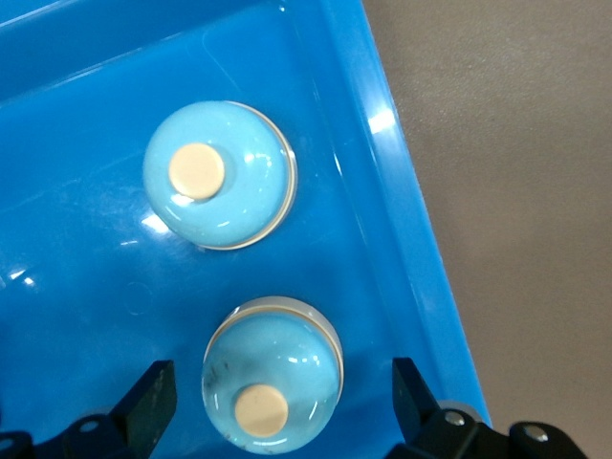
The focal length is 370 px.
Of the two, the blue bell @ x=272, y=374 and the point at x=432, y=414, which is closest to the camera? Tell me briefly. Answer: That's the point at x=432, y=414.
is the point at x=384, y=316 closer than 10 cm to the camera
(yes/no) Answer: No.
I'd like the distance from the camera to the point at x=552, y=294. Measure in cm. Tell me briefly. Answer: The depth is 16.9 cm.
